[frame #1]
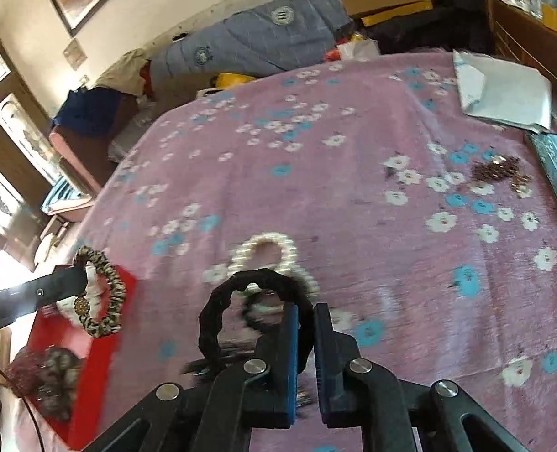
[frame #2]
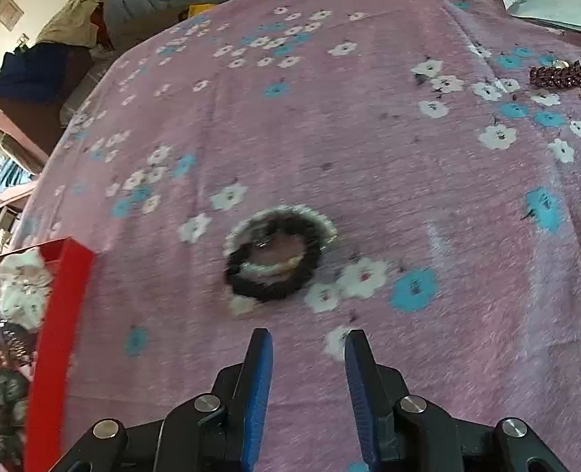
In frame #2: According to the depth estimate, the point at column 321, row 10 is 0.35 m from the camera.
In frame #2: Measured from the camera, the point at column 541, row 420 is 0.10 m away.
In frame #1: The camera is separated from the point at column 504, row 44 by 0.56 m.
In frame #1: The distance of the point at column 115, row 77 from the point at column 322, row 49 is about 1.41 m.
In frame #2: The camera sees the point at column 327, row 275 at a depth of 0.18 m.
